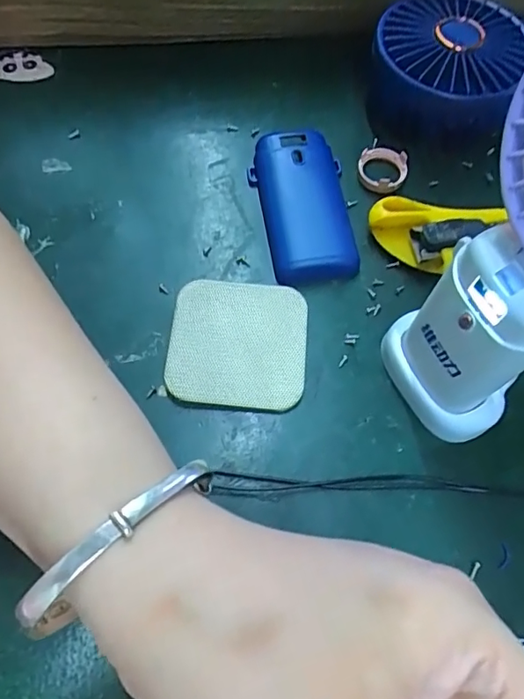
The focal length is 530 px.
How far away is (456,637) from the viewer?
12.3 centimetres

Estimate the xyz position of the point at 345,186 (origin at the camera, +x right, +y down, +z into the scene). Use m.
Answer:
(0.048, -0.093, 0.301)

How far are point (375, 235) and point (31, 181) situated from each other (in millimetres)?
192

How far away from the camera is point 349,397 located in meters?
0.248

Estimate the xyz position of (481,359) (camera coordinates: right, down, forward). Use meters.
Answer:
(0.080, 0.004, 0.191)

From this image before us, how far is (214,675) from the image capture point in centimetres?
11.1

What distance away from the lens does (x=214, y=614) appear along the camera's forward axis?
11.6cm

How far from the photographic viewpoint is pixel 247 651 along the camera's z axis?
11.2 cm

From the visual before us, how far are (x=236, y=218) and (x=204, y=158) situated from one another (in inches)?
1.69

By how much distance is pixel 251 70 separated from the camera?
33.1cm

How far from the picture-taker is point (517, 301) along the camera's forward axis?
165mm

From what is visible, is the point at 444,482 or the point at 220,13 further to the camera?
the point at 220,13

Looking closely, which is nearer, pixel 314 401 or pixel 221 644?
pixel 221 644

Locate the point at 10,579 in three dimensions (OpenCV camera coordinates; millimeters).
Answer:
(-96, 88, 202)

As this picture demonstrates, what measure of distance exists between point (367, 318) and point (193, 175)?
0.125m

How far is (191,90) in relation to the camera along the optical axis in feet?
1.063

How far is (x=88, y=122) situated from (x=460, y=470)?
0.924ft

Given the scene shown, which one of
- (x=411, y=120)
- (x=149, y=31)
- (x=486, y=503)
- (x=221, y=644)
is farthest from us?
(x=149, y=31)

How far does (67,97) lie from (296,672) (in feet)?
1.090

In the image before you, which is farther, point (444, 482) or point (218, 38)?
point (218, 38)

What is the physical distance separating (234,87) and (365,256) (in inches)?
5.57

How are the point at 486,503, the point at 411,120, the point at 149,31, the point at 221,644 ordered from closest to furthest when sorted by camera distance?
the point at 221,644, the point at 486,503, the point at 411,120, the point at 149,31

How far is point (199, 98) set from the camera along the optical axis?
322 millimetres
